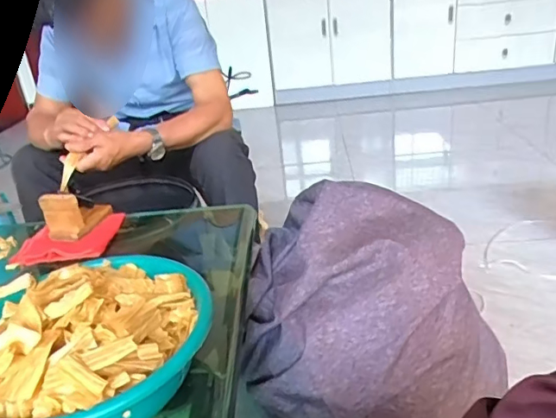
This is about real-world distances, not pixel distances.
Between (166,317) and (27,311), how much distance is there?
13.9 cm

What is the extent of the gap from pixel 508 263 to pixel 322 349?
103.7cm

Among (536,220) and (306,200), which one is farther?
(536,220)

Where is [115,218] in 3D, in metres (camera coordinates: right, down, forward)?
(-0.309, 0.019, 0.956)

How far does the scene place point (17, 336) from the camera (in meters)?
0.483

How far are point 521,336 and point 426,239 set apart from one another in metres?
0.586

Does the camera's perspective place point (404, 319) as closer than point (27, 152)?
Yes

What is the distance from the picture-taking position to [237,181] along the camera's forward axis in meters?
1.129

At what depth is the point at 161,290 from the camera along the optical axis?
0.592 metres

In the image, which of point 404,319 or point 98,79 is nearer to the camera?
point 404,319

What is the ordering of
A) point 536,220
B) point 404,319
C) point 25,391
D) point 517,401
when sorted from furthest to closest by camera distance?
1. point 536,220
2. point 404,319
3. point 25,391
4. point 517,401

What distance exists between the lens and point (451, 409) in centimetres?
77.0

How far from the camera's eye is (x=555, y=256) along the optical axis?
5.001 feet

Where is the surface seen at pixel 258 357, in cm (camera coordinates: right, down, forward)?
(-3.3, 25.3, 85.9)

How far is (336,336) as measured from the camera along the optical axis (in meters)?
0.724

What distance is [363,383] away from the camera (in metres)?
0.708

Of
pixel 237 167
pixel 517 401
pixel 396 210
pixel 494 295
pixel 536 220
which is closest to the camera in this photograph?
pixel 517 401

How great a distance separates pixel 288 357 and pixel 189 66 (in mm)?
737

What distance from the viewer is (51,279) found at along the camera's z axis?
615 millimetres

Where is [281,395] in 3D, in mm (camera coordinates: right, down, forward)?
(6, 279, 751)

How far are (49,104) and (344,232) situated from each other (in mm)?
827

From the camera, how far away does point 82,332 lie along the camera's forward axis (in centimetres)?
47.9

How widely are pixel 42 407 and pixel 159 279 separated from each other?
7.71 inches
